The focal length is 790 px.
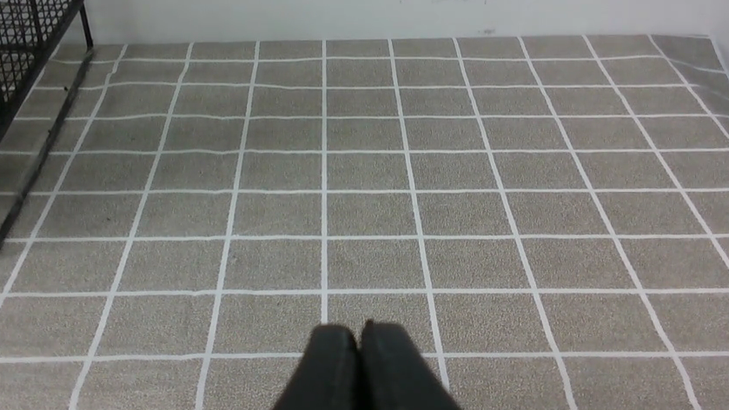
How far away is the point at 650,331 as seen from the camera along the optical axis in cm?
34.6

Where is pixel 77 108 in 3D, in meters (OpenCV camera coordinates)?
(-0.181, -0.061, 0.489)

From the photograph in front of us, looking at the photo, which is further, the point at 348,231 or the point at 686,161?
the point at 686,161

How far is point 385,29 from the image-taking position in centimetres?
57.2

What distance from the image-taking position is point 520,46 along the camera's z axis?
1.866ft

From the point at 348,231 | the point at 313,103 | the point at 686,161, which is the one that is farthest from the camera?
the point at 313,103

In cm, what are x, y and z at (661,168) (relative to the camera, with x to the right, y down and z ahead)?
(16.5, -2.0, 44.7)

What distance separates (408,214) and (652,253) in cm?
11.9

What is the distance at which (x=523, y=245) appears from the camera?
39.0 centimetres

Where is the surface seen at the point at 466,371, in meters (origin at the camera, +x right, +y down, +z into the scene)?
(0.041, 0.067, 0.323)

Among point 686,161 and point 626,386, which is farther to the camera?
point 686,161

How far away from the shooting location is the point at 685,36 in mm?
586

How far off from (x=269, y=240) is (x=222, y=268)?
0.03m

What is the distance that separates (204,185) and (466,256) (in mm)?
146

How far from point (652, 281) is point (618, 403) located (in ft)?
0.26

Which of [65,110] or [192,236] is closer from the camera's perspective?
[192,236]

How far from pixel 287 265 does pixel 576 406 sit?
0.14 m

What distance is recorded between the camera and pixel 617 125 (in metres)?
0.48

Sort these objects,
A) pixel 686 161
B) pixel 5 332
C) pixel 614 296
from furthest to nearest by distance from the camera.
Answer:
pixel 686 161
pixel 614 296
pixel 5 332

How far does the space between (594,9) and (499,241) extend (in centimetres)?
25.6

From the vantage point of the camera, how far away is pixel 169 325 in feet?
1.11

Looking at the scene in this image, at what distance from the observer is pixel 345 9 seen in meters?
0.56

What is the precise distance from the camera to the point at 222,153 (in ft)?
1.48
